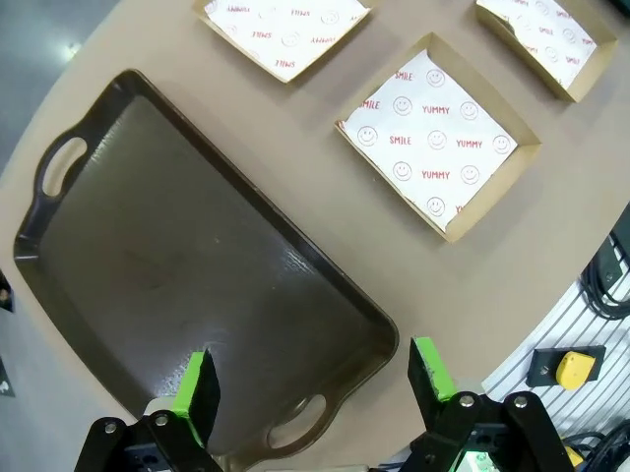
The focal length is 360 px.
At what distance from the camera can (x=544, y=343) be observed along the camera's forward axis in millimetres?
448

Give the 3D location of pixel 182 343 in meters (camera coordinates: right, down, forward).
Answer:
(-0.136, 0.106, 0.341)

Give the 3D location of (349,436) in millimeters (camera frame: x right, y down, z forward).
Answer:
(38, 207, 337)

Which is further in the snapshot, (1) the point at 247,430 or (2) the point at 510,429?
(1) the point at 247,430

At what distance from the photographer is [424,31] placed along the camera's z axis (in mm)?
297

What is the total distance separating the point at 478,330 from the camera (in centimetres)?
31.7

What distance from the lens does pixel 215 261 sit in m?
0.330

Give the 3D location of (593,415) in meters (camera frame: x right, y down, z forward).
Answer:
(0.506, 0.317, 0.444)

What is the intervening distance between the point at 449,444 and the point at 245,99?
1.059 ft

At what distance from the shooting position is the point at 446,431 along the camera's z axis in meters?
0.079

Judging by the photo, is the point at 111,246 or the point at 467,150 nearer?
the point at 467,150

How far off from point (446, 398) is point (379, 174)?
244 millimetres

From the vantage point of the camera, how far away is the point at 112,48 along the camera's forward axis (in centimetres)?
32.8

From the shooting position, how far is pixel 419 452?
7.2 cm

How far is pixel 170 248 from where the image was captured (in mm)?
333

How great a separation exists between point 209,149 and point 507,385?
514mm

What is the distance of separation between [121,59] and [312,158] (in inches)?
10.03

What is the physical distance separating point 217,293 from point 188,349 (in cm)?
7.2

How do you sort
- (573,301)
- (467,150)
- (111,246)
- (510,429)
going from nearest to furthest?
(510,429) → (467,150) → (111,246) → (573,301)

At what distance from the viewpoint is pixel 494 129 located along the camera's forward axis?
0.984 feet

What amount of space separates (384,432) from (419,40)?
387 mm

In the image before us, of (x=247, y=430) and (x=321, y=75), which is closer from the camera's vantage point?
(x=321, y=75)

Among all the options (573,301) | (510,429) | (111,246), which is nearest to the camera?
(510,429)
